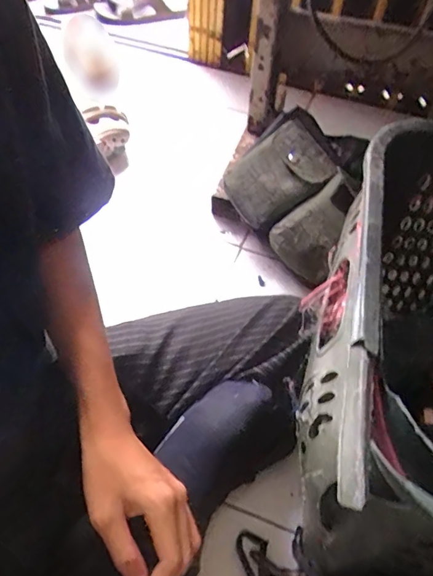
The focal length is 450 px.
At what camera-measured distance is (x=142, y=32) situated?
1183 mm

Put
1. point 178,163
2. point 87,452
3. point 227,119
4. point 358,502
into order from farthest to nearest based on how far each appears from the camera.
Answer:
point 178,163 > point 227,119 > point 87,452 > point 358,502

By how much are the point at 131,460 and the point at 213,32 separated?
1000 mm

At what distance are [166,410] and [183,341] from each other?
82 millimetres

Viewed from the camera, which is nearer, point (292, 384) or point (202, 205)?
point (292, 384)

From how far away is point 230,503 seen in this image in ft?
1.794

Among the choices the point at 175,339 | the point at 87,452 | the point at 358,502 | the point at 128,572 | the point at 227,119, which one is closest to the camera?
the point at 358,502

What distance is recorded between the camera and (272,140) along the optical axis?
27.51 inches

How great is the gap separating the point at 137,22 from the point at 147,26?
0.030m

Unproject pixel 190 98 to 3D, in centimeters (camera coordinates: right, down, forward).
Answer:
(-6.5, -47.4, 111.8)

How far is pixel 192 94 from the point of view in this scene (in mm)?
1110

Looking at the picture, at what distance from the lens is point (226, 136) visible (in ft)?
3.481

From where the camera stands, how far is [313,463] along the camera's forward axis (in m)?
0.295

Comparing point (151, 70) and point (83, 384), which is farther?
point (151, 70)

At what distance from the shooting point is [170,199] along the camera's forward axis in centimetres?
121.4

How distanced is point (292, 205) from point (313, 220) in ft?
0.147

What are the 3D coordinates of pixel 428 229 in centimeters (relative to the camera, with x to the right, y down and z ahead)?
(24.6, -6.7, 51.9)

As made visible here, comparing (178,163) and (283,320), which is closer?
(283,320)

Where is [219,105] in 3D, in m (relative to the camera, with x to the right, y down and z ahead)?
(0.008, -0.433, 1.063)

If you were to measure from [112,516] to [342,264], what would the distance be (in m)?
0.272

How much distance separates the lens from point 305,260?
679mm

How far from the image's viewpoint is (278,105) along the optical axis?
0.941 meters

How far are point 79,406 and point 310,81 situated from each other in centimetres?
90.8
